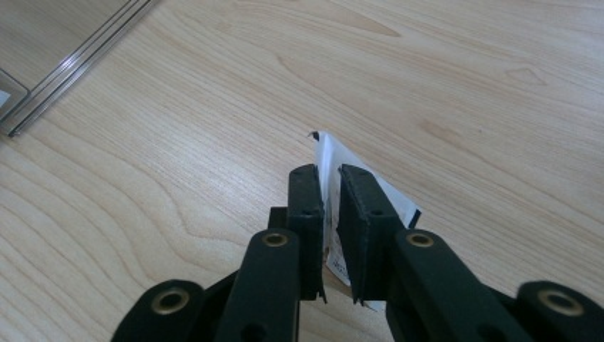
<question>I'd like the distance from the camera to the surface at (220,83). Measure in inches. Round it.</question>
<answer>about 7 in</answer>
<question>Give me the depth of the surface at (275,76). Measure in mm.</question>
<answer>about 179 mm</answer>
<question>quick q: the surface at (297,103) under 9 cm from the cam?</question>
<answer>no</answer>
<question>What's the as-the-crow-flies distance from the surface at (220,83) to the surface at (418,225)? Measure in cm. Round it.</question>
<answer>about 13 cm</answer>
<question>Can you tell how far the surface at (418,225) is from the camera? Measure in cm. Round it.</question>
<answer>about 14 cm</answer>
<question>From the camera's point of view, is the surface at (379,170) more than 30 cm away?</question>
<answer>no</answer>
